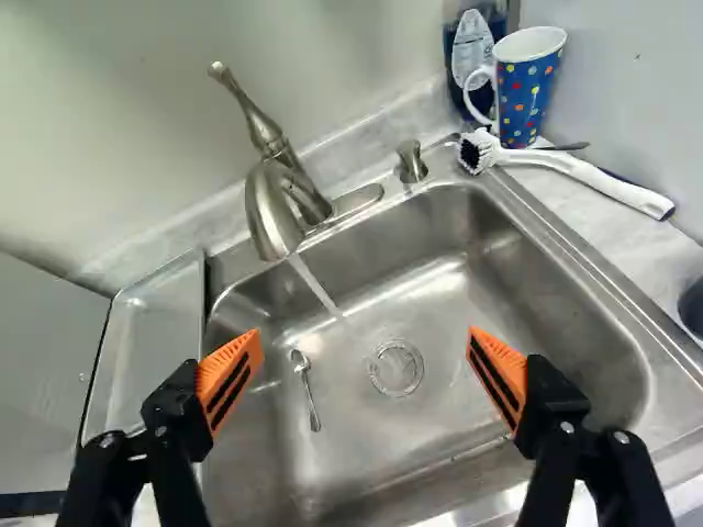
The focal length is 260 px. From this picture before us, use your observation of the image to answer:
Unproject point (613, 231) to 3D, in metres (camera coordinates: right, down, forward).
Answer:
(0.317, -0.054, 0.325)

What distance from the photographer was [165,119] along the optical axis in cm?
40.1

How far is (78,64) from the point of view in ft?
1.053

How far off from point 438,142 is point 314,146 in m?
0.244

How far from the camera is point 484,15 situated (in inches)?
13.99

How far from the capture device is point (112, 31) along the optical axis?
12.22 inches

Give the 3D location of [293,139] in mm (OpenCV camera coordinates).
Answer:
(-126, -249, 485)

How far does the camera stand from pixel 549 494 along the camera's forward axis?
0.082 meters

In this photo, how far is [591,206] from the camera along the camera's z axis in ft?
1.147

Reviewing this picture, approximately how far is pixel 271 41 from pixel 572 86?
430 mm

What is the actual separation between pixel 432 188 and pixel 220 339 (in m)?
0.466

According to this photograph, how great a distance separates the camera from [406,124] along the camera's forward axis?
50.2 centimetres

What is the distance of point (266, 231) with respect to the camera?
0.802 feet

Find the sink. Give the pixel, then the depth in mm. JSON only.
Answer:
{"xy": [527, 290], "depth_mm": 416}

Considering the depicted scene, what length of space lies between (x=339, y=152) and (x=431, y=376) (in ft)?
1.535

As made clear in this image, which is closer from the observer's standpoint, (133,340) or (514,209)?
(514,209)

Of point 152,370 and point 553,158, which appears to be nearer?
point 553,158
